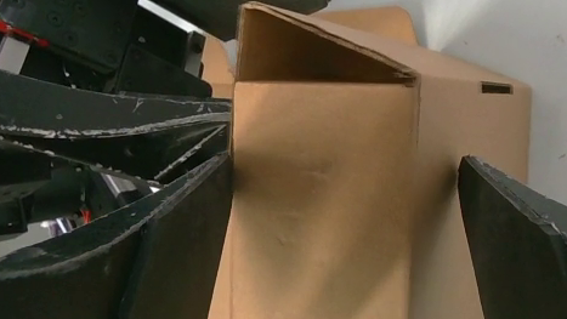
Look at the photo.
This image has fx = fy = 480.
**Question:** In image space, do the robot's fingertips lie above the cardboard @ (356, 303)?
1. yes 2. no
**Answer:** 1

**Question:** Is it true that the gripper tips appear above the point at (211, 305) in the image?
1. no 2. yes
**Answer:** 2

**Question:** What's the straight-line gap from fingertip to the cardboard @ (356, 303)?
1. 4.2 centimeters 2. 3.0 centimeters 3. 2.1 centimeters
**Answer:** 1

